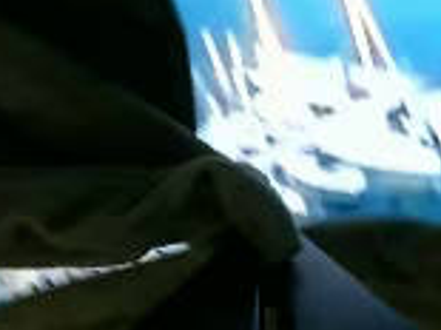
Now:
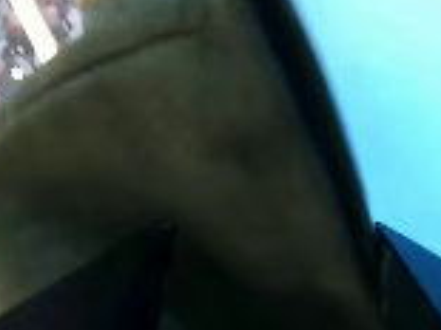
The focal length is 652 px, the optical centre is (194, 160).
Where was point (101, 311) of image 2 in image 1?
on the gripper
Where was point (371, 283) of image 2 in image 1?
moved
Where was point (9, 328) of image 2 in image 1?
on the gripper
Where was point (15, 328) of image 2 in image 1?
on the gripper
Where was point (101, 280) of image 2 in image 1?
on the gripper
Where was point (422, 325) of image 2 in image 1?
on the gripper
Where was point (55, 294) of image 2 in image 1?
on the gripper
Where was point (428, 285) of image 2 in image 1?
on the gripper
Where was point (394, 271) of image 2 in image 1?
on the gripper
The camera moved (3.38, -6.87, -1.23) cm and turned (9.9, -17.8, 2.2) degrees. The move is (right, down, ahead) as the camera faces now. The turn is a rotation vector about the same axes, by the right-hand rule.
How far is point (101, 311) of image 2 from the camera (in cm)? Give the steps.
In image 1: it moves with the camera, so can't triangulate
Estimated depth ≈ 11.8 cm
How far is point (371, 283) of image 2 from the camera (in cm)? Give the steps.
In image 1: it moved, so can't triangulate
Estimated depth ≈ 15.1 cm
